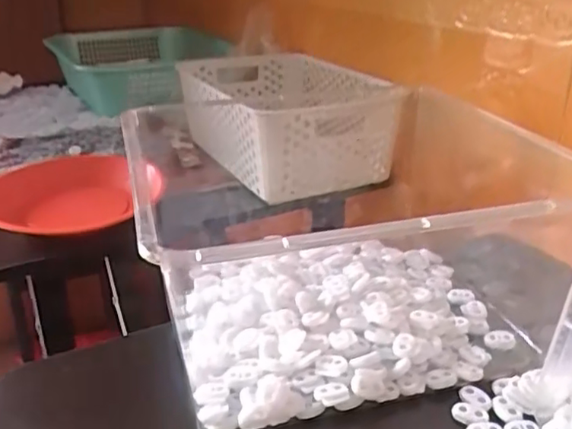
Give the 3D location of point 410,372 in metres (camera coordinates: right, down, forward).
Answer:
(0.084, 0.107, 0.413)

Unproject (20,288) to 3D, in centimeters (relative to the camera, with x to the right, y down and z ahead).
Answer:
(-56.9, 15.9, 130.2)

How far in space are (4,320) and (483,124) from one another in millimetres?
1215

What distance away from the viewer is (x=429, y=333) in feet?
1.453

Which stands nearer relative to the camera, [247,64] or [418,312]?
[418,312]

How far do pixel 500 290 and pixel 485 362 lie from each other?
11.4cm

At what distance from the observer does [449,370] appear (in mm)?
420

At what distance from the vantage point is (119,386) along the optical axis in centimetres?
39.3

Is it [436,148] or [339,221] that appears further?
[339,221]

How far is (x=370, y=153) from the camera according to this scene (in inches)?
27.25

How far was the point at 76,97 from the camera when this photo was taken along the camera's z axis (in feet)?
3.390

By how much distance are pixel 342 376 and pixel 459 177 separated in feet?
0.961

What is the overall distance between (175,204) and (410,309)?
14.34 inches

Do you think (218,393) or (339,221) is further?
(339,221)

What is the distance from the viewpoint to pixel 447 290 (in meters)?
0.517

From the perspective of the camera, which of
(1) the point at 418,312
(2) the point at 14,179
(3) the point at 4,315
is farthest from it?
(3) the point at 4,315

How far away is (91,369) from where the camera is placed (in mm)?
412

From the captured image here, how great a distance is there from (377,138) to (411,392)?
0.345 meters

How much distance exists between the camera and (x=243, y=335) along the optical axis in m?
0.436

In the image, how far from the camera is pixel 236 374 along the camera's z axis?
40.1cm

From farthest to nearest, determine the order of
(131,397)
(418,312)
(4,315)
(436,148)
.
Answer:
(4,315) > (436,148) > (418,312) > (131,397)

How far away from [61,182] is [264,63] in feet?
1.149

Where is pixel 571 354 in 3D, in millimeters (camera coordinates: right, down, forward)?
(191, 94, 409)
